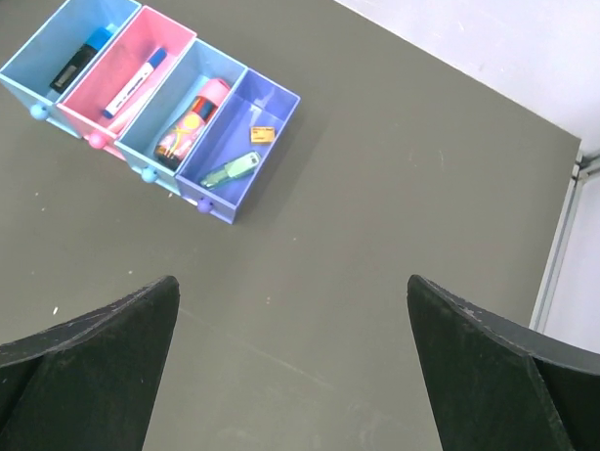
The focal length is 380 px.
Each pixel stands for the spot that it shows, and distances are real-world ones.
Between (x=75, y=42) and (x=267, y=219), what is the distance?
13.26 inches

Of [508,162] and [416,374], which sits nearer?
[416,374]

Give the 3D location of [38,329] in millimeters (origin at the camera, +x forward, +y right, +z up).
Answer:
(427, -295, -117)

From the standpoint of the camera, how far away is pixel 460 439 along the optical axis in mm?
100

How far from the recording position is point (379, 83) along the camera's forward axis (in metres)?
0.58

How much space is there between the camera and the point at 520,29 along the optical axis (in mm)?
514

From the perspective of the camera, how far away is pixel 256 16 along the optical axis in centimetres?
57.8

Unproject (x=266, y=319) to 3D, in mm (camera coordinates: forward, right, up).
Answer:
(472, -42, -116)

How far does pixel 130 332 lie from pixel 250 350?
0.38m

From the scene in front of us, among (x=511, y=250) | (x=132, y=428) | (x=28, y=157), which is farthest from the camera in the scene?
(x=511, y=250)

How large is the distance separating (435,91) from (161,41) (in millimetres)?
408

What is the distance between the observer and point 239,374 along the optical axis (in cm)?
45.1

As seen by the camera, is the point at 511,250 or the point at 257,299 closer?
the point at 257,299

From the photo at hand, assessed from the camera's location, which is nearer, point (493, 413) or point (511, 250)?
point (493, 413)

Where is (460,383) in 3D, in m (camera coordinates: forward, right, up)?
(0.100, 0.043, -0.042)

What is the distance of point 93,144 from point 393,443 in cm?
50.9

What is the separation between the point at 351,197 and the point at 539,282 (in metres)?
0.30

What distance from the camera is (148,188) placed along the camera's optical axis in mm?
488

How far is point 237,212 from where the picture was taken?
0.50 metres

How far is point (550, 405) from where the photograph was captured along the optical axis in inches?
2.55

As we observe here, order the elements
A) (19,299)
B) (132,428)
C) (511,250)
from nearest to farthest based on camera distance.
(132,428)
(19,299)
(511,250)

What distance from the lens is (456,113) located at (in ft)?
1.95

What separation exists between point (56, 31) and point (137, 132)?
161 millimetres
